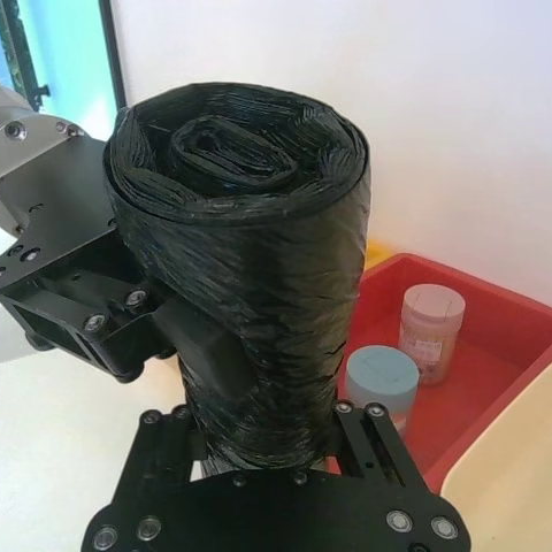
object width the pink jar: 1.8 inches.
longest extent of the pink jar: 3.4 inches.
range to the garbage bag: 3.8 inches.
